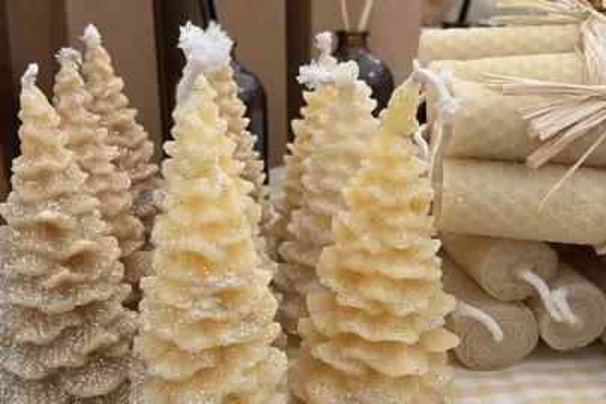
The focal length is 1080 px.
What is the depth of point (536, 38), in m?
0.42
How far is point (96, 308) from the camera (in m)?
0.34
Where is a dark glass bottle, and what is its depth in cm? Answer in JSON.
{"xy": [253, 106], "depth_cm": 53.6}
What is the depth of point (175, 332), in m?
0.31
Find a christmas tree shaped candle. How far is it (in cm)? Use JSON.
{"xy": [325, 187], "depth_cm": 37.2}
